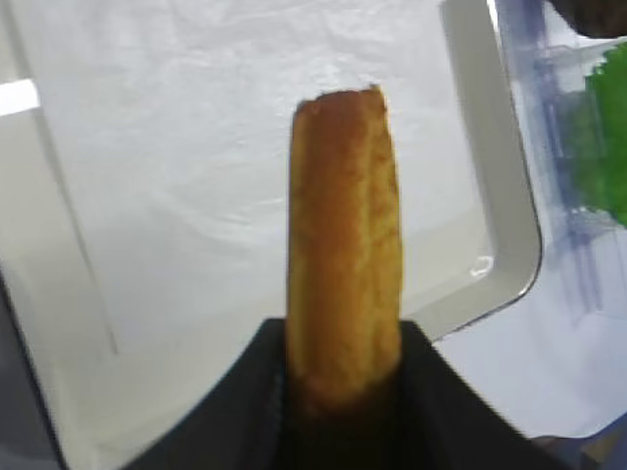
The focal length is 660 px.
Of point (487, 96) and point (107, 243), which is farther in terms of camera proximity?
point (487, 96)

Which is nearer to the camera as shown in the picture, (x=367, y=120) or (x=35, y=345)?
(x=367, y=120)

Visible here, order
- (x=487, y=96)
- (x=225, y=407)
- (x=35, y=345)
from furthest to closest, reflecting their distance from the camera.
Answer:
1. (x=487, y=96)
2. (x=35, y=345)
3. (x=225, y=407)

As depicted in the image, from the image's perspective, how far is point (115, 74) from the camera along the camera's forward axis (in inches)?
10.93

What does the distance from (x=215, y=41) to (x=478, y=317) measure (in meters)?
0.191

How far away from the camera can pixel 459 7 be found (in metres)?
0.345

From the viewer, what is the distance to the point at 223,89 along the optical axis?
29.9cm

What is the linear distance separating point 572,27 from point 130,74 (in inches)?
9.42

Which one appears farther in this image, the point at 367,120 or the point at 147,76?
the point at 147,76

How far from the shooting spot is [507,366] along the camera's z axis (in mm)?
385

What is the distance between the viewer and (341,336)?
0.097 meters

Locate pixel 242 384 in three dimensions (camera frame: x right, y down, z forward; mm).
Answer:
(-10, 21, 92)

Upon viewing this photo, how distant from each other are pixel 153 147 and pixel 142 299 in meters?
0.065

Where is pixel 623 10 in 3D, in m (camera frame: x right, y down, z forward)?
(0.158, -0.115, 0.330)

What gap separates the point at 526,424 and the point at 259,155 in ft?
0.755

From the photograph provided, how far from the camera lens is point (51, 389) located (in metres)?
0.262

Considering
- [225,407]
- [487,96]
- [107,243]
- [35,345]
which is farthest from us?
[487,96]

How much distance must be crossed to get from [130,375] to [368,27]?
0.655 feet

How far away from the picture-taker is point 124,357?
0.932ft

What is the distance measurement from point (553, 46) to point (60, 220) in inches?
11.34

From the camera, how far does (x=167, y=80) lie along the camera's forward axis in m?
0.287

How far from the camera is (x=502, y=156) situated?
35.4cm

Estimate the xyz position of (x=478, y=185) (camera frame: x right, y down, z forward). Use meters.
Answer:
(0.092, -0.028, 0.366)
